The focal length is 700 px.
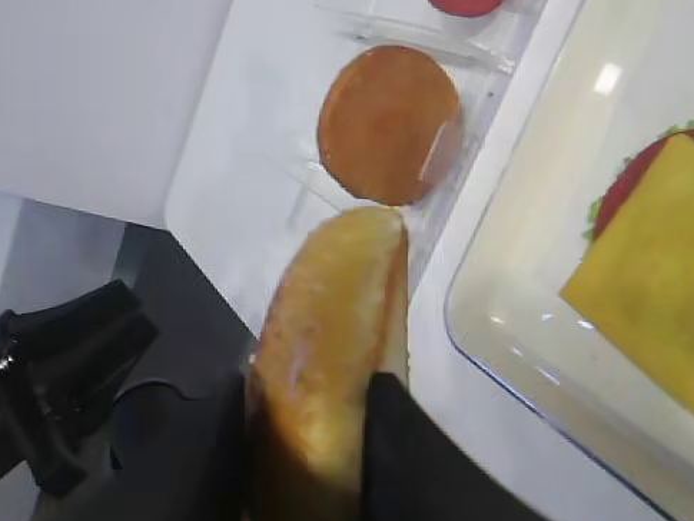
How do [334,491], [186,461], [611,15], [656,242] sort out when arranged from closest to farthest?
1. [186,461]
2. [334,491]
3. [656,242]
4. [611,15]

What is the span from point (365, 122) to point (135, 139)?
48.2 centimetres

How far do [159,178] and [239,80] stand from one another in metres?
0.175

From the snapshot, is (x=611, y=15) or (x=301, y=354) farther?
(x=611, y=15)

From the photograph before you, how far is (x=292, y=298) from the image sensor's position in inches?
4.67

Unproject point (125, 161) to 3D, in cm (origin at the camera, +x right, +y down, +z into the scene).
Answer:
(-26.3, -11.8, 81.8)

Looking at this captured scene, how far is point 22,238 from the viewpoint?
1.227 meters

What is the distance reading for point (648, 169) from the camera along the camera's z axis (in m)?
0.298

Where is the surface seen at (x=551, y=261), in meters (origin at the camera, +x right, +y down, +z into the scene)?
(0.111, 0.000, 0.387)

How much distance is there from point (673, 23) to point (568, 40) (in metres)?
0.048

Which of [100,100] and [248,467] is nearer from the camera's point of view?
[248,467]

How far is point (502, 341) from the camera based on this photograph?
400 mm

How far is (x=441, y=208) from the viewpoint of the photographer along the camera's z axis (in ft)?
1.525

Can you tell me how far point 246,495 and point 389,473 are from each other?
0.033m

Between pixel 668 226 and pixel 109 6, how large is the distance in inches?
25.95

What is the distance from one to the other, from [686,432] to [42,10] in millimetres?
698

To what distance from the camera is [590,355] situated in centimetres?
35.8

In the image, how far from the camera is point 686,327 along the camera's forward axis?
10.80 inches

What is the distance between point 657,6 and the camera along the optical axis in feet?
1.200

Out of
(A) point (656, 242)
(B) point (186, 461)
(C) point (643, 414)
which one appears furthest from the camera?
(C) point (643, 414)

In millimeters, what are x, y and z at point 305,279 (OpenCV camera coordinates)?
(-7, 3, 120)

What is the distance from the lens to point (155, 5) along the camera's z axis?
2.556ft
